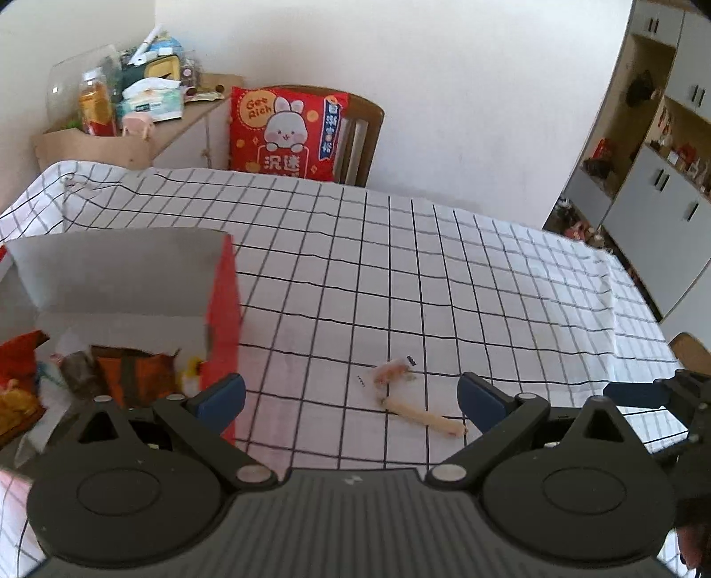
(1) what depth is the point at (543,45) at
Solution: 724 mm
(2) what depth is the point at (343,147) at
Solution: 1002 mm
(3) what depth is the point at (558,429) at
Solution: 79 mm
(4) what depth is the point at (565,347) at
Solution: 372 mm
